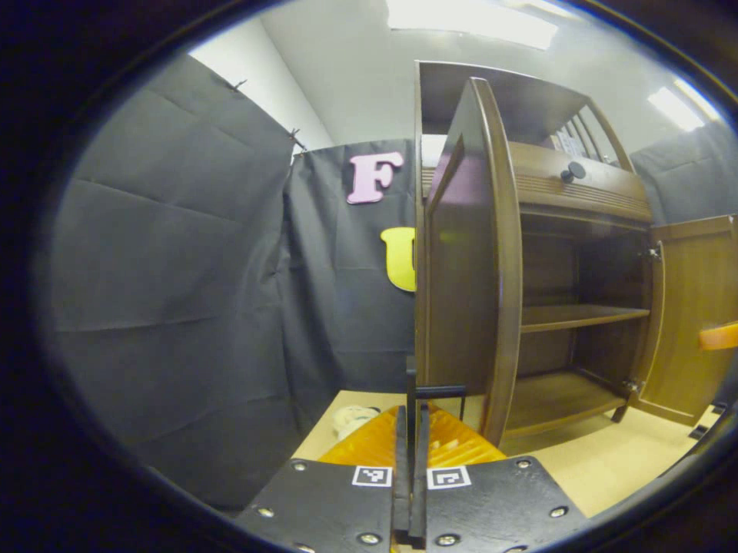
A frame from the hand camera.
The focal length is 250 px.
* **3D distance between the point at (218, 384) and the point at (357, 336) (cm):** 68.8
* **3D distance between the point at (609, 305) and the point at (367, 213) (cm):** 114.1
* **3D distance between the point at (310, 447) and the point at (352, 144) (cm):** 163.6
* **the point at (218, 384) z distance from camera (cm):** 71.9
* **the point at (367, 213) farther than the point at (310, 447) by (cm):** 73.1
* **depth at the point at (324, 270) (cm):** 120.2
